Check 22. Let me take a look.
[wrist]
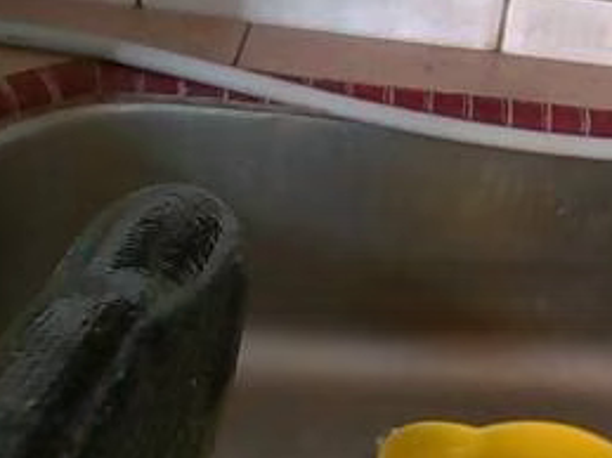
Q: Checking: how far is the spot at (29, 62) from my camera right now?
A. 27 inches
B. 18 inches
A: B.
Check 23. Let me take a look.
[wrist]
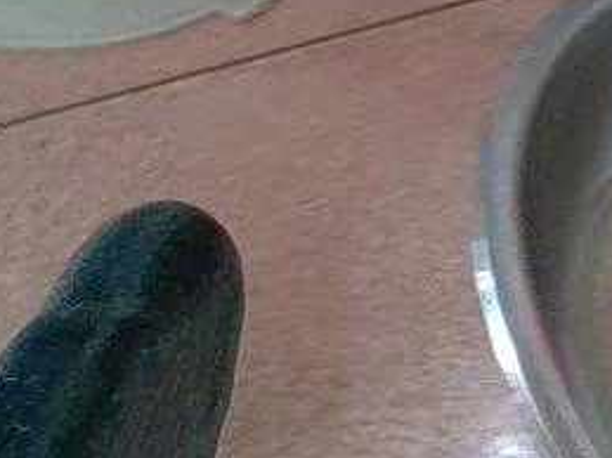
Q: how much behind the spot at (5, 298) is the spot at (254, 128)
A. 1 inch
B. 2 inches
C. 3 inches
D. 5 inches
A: A.
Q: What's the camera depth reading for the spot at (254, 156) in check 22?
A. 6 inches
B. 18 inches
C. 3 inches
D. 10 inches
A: B.
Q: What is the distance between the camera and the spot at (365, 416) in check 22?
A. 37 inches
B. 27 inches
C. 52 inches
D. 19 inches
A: D.
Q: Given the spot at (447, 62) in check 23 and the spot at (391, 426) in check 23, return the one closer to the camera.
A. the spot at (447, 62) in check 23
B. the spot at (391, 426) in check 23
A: B.
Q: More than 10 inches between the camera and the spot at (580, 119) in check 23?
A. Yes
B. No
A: B.
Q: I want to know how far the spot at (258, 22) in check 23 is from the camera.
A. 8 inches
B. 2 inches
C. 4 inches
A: A.
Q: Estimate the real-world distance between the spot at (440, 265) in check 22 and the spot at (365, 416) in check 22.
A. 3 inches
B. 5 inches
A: A.
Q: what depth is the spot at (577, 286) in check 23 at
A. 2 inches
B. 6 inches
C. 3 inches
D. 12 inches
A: B.
